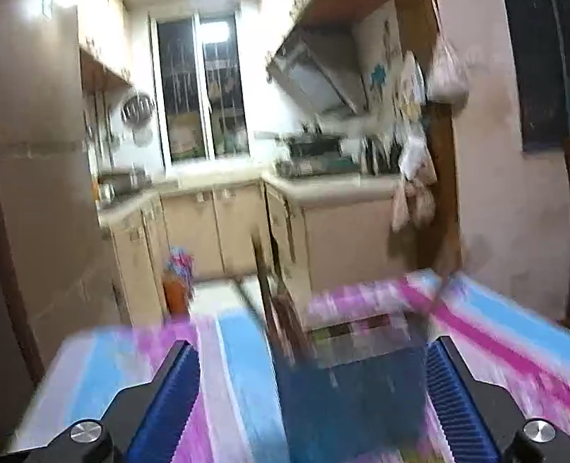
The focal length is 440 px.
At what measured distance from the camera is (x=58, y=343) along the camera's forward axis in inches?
35.92

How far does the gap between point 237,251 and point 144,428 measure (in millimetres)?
3247

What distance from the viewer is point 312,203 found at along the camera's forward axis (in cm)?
181.0

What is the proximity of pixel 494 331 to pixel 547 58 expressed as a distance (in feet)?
5.631

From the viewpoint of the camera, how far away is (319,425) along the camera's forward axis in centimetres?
35.5

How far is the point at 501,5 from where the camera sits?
150.4 cm

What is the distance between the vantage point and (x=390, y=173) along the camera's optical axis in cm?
211.2

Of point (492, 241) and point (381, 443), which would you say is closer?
point (381, 443)

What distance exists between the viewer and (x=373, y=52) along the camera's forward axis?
2.133m

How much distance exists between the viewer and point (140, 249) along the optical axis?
2.200 metres

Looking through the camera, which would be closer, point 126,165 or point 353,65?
point 353,65

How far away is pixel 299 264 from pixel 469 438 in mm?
2001

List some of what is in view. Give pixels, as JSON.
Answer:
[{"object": "mesh utensil holder", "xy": [348, 399]}]

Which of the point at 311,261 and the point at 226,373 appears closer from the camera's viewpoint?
the point at 226,373

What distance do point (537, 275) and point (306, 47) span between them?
1700 millimetres

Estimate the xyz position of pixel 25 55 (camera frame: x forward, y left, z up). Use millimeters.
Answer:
(848, 630, 417)

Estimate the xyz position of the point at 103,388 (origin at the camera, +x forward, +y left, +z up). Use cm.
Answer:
(56.0, 26.4, -22.4)

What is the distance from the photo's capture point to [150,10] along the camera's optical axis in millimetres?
3275
